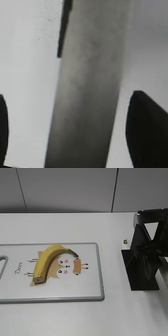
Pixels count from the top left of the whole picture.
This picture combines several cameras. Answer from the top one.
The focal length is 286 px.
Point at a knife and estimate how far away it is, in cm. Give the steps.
Position in the image: (87, 61)
Endpoints: (60, 61), (121, 71)
Size in pixels = √((121 − 60)² + (71 − 61)²) = 62 px
Physical size ≈ 1.6 cm
Depth = focal length × physical size / size in pixels = 286 × 1.6 / 62 = 7.4 cm
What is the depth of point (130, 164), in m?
0.286
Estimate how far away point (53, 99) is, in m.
0.250
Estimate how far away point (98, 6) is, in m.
0.069
